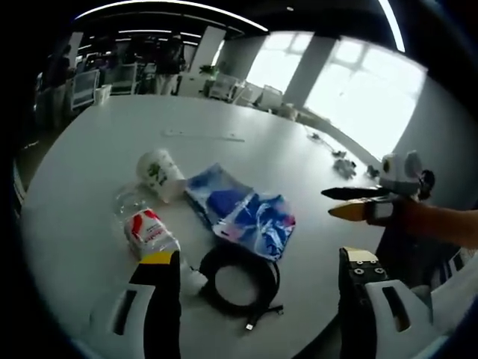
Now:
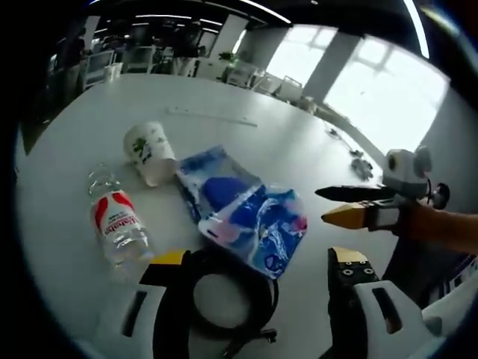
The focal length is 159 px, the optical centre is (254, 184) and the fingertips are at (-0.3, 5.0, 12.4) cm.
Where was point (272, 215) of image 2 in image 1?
[267, 216]
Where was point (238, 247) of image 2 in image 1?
[245, 240]
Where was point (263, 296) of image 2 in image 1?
[268, 277]
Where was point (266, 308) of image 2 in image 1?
[271, 286]
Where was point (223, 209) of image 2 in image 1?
[228, 215]
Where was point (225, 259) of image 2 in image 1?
[237, 250]
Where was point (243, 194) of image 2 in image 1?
[241, 202]
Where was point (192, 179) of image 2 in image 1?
[199, 194]
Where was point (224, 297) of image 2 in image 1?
[239, 280]
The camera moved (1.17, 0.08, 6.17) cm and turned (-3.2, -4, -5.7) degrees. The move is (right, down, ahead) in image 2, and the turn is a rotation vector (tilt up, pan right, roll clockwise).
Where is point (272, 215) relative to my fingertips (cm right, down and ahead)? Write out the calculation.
Same point in image 1: (267, 216)
Lens distortion: small
Corrected for the turn = (267, 216) rotated by (3.2, 4, 5.7) degrees = (275, 209)
Disparity in y = 209 − 215 = -6 px, too small to triangulate
Depth ≈ 20.7 cm
Right of the camera ≈ 2.5 cm
Down from the camera ≈ 4.2 cm
From the fingertips = (right, down, depth) − fingertips = (2.5, 4.2, 20.7) − (-0.3, 5.0, 12.4) = (2.8, -0.8, 8.3) cm
If I closed now, would that point be between the fingertips? no
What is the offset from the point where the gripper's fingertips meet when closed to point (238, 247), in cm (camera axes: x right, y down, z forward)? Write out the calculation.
Same point in image 1: (245, 240)
Lens distortion: small
Corrected for the turn = (245, 240) rotated by (3.2, 4, 5.7) degrees = (251, 229)
Disparity in y = 229 − 247 = -18 px
Pixels from centre = 229 − 184 = 45 px
Depth = (focal length × move down − pixels from centre × move ahead) ÷ disparity = (159 × 0.08 − 45 × 6.17) ÷ (-18) = (12.72 − 277.65) ÷ (-18) = -264.93 ÷ (-18) = 14.7 cm
Right of the camera ≈ -1.6 cm
Down from the camera ≈ 6.2 cm
From the fingertips = (right, down, depth) − fingertips = (-1.6, 6.2, 14.7) − (-0.3, 5.0, 12.4) = (-1.3, 1.2, 2.3) cm
If I closed now, would that point be between the fingertips? no
